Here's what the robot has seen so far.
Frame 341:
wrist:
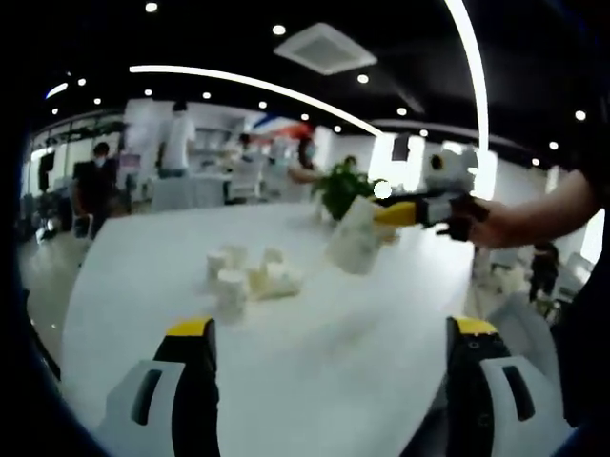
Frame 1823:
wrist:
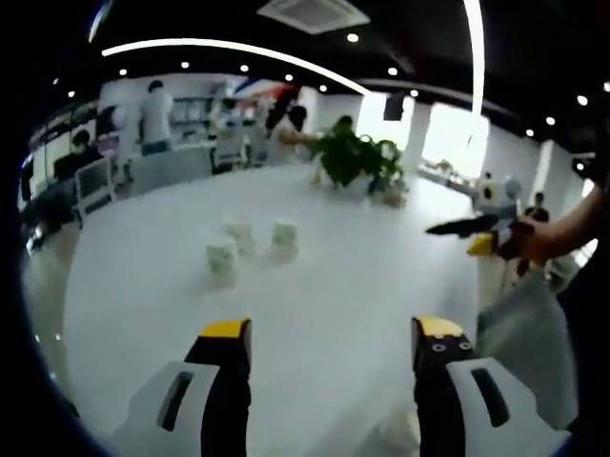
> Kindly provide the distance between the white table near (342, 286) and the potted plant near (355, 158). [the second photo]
roughly 0.519 meters
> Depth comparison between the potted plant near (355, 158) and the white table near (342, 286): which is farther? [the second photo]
The potted plant.
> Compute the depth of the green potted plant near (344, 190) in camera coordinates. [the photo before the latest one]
Looks like 0.806 meters.
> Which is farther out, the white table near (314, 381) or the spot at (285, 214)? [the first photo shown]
I'd go with the spot at (285, 214).
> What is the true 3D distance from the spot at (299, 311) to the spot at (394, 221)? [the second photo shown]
About 0.511 meters, straight-line.
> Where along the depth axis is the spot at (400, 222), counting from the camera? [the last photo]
Somewhere near 0.697 meters.
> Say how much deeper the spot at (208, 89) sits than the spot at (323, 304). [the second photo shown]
Estimated 2.934 meters.
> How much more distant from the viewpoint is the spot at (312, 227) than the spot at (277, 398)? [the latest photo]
Estimated 0.386 meters.
